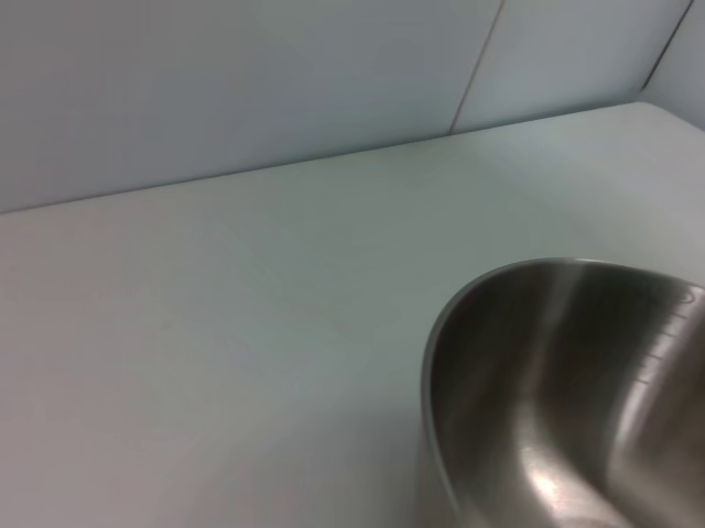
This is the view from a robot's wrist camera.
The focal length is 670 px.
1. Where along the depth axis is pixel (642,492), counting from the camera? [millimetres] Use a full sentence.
The camera's distance to pixel (642,492) comes out to 311mm.
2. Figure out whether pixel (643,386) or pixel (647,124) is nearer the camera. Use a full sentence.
Depth-wise, of pixel (647,124) and pixel (643,386), the nearer is pixel (643,386).
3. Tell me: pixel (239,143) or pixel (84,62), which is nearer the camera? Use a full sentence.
Of pixel (239,143) and pixel (84,62), the shallower in depth is pixel (84,62).
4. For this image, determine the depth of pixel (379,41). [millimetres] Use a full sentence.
Looking through the camera, pixel (379,41) is about 457mm away.
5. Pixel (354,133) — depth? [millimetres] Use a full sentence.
The z-distance from the camera to pixel (354,133) is 504mm.
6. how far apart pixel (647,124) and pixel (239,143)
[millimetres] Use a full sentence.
The distance from pixel (647,124) to pixel (239,143) is 518mm.
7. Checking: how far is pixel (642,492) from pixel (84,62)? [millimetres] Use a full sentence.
The vector from pixel (642,492) to pixel (84,62) has a length of 340mm.
